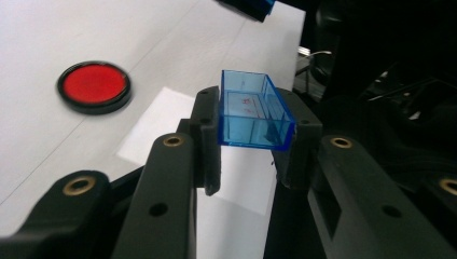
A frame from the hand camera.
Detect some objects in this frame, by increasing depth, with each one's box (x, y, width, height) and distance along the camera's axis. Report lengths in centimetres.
- red round ink pad: [57, 62, 73, 52]; 23.6 cm
- white paper sheet: [117, 87, 78, 78]; 25.3 cm

